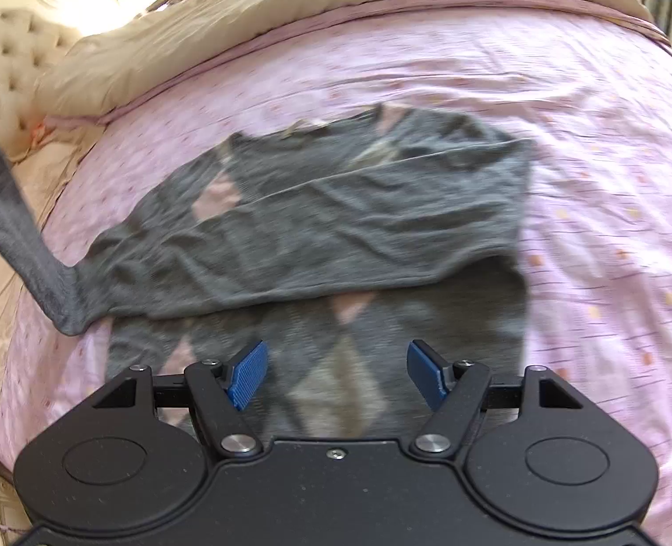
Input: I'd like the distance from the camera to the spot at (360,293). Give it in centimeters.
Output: ~24.5 centimeters
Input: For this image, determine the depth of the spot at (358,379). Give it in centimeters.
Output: ~21.6 centimeters
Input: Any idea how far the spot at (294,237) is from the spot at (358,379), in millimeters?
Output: ~135 millimeters
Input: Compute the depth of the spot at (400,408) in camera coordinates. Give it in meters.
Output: ~0.199 meters
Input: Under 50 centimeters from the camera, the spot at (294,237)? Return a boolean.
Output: True
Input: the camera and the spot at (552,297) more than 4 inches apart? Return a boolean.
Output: True
